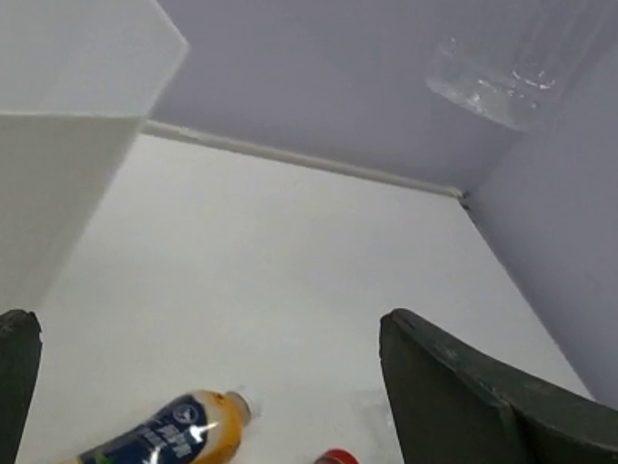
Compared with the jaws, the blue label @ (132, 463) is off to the left.
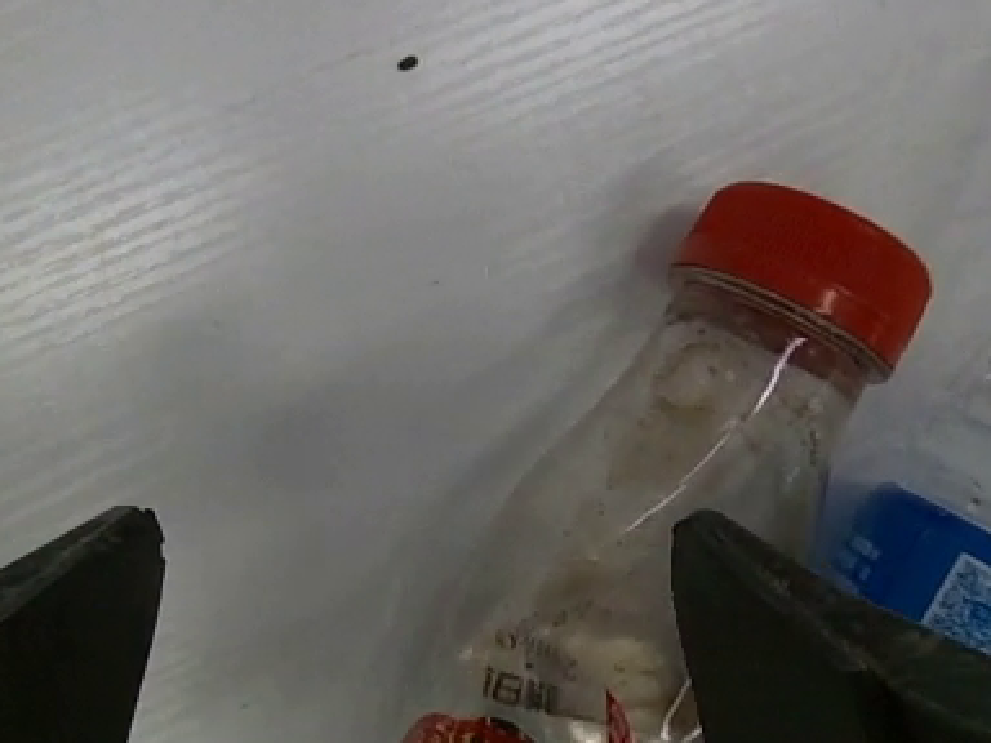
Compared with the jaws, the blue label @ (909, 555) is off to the right.
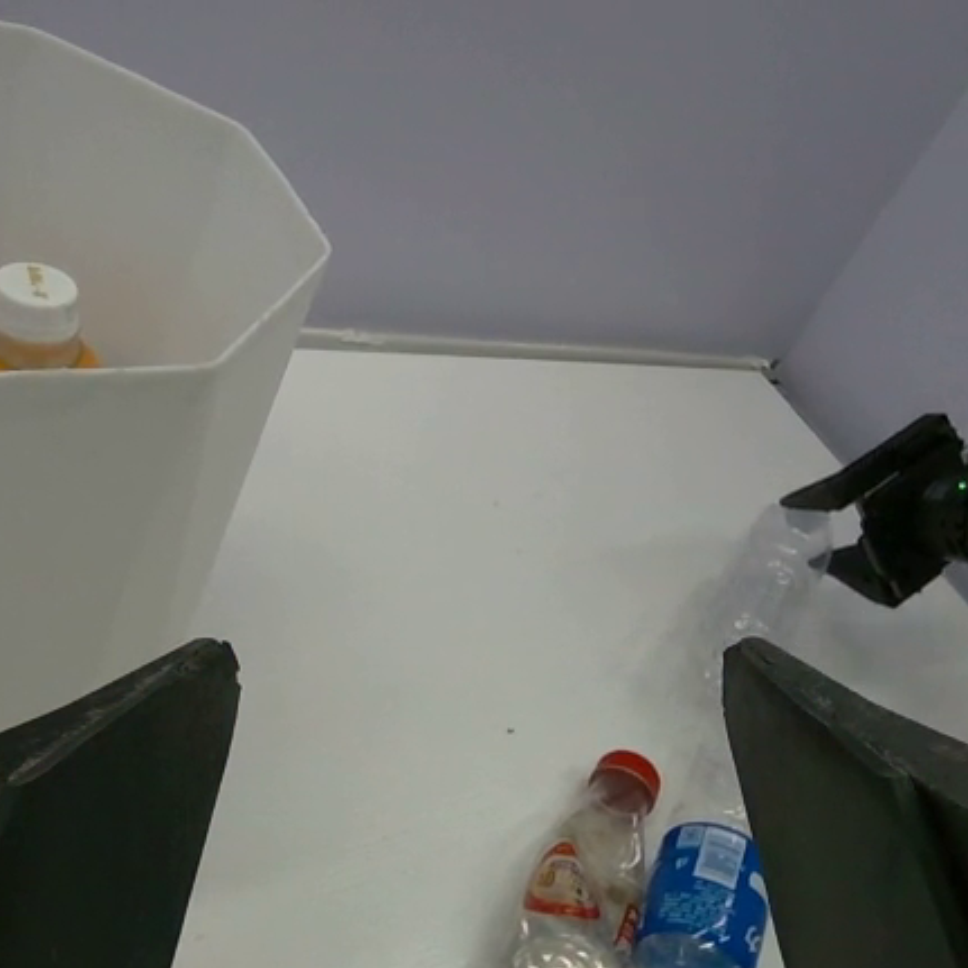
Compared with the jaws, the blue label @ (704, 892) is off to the right.
